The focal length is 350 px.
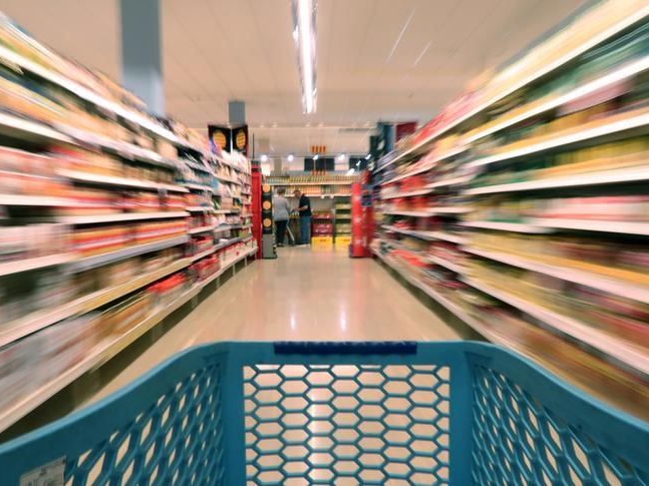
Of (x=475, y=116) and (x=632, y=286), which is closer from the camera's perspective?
(x=632, y=286)

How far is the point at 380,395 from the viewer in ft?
6.78

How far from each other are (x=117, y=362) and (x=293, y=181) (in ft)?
34.2

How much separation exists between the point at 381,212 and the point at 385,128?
234cm

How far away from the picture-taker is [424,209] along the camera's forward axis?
14.9 feet

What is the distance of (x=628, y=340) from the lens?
151 cm

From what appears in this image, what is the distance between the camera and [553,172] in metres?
2.02

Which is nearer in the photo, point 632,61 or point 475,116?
point 632,61

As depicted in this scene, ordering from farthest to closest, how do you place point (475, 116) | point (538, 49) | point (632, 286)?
point (475, 116) > point (538, 49) > point (632, 286)

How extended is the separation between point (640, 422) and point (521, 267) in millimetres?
2014

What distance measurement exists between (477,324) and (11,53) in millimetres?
3247

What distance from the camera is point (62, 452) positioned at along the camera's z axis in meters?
0.47

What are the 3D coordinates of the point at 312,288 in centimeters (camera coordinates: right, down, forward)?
(-18, 66, 516)

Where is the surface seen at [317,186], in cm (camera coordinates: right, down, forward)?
(-26, -201, 1262)

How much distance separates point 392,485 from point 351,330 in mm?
1855

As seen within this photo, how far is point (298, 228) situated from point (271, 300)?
7.93 metres

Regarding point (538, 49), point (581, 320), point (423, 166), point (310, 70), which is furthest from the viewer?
point (310, 70)

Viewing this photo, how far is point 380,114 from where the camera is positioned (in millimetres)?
10391

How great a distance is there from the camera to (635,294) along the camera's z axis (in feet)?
4.71

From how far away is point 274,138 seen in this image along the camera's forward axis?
1343cm

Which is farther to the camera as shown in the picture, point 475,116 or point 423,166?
point 423,166

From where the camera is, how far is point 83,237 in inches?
83.1

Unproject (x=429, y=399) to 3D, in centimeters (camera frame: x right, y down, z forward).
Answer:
(62, 92, 209)
